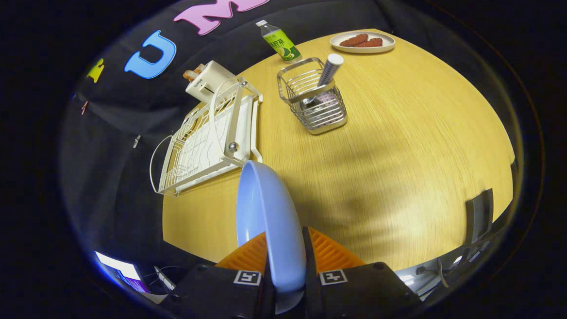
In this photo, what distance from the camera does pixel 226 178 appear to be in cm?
33.1

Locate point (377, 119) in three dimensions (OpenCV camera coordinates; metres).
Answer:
(0.139, -0.071, 0.200)

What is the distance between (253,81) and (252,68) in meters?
0.151

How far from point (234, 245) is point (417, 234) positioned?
0.984 ft

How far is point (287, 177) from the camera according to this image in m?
0.251

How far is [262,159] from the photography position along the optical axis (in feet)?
0.962

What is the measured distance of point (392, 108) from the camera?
19.2cm

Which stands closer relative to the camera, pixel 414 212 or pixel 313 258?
pixel 313 258

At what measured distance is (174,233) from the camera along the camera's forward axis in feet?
1.329

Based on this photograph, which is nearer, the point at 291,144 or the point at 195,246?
the point at 291,144

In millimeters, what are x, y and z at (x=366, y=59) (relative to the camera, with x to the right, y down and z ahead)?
(189, -278, 265)

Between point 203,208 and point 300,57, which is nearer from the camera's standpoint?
point 203,208

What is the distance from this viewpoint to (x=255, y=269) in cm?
7.0

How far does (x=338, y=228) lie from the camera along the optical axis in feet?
0.577

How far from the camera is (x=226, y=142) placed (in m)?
0.221

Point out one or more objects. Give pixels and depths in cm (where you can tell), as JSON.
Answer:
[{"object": "pale blue plate", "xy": [268, 215], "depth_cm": 9.0}, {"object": "spoon", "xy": [323, 81], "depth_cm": 14.1}, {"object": "basket", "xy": [315, 100]}, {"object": "cream boxy toaster", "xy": [210, 81], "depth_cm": 39.5}, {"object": "wooden table", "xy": [405, 146], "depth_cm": 16.3}, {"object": "green-labelled bottle", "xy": [278, 41]}]

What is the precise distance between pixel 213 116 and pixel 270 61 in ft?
1.505

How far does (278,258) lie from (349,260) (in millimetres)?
45
